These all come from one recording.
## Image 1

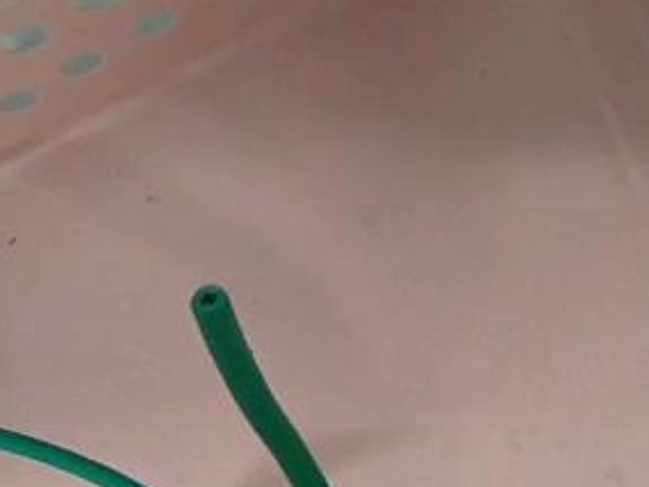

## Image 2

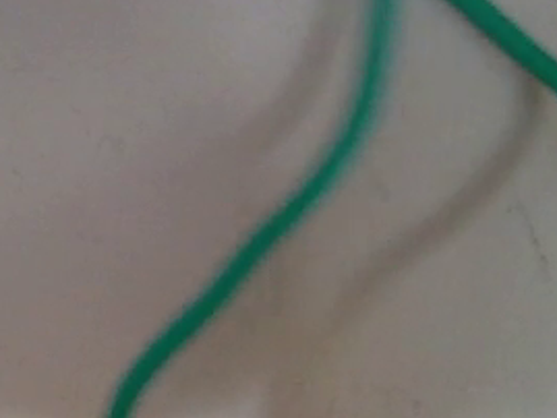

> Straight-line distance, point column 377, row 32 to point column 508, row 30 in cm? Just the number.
1.5
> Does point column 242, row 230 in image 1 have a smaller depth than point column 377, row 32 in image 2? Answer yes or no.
no
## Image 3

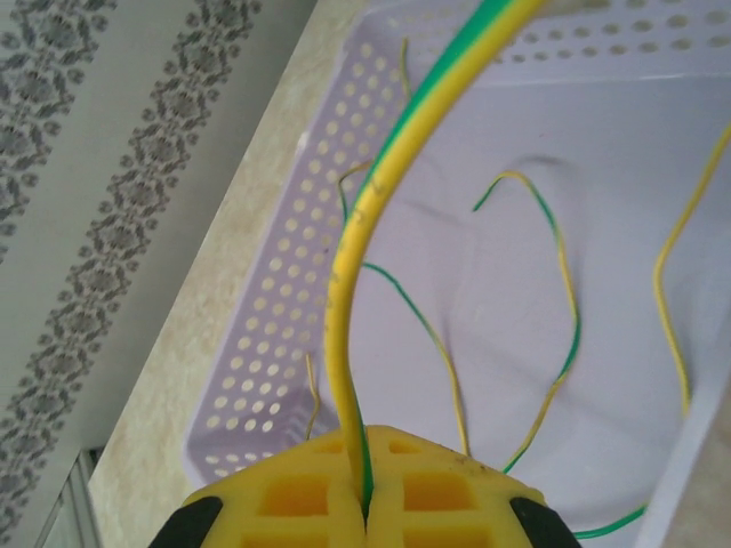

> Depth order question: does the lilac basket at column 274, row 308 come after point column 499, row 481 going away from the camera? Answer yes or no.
yes
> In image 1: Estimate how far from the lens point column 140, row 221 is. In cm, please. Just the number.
17.5
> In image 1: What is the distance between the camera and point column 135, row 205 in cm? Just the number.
17.5
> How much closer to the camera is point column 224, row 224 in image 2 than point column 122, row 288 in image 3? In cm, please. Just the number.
47.2
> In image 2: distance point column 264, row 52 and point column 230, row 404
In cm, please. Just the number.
4.5
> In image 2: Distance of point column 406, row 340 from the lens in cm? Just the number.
10.4
